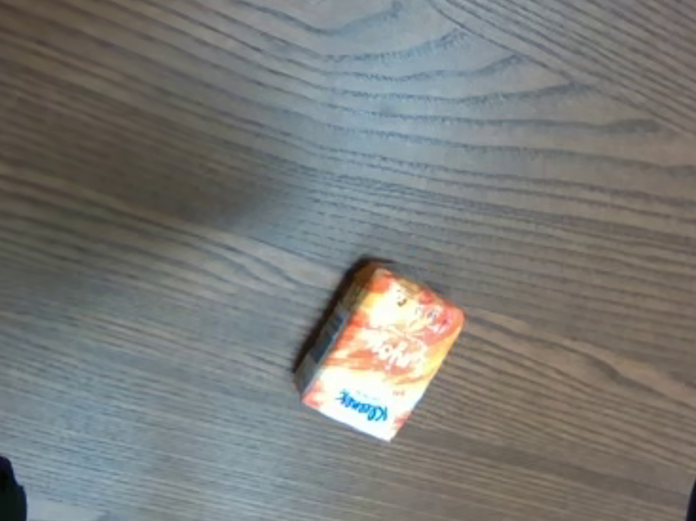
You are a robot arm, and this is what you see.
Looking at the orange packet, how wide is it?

A grasp on the orange packet requires a jaw opening of about 0.057 m.

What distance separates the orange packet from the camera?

The depth of the orange packet is 0.287 m.

